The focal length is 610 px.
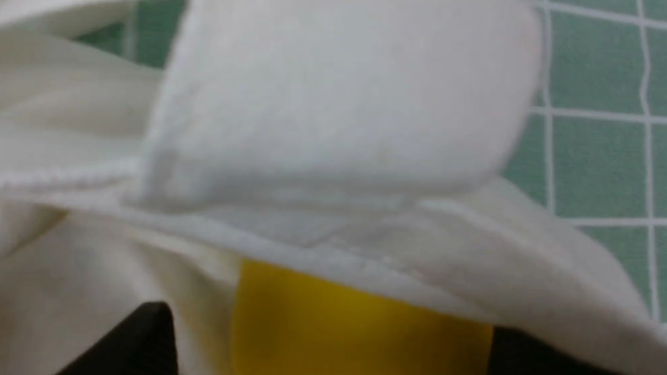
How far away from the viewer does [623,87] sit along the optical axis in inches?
11.07

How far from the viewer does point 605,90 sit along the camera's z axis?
27.7 cm

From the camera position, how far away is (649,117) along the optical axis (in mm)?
285

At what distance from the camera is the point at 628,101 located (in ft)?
0.925

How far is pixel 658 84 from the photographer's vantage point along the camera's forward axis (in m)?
0.288

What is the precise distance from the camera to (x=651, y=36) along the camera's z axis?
0.948ft

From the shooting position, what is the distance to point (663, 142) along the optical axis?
0.287 meters

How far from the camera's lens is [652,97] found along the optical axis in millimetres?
287
